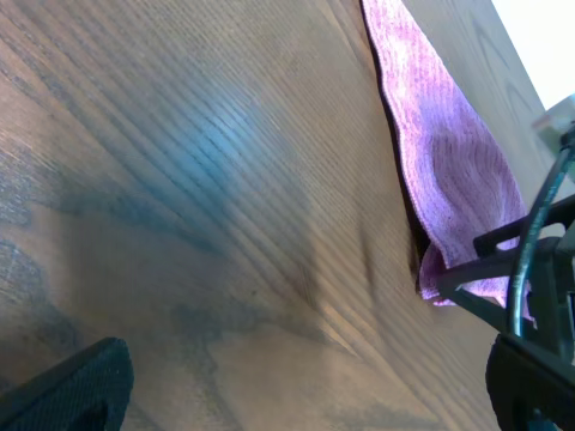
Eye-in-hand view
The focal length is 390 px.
- the soft lilac terry cloth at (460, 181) forward offset from fingertips along the approach axis (centimetres): 24
- lateral correction for the soft lilac terry cloth (centimetres; use signs: + is right): 14
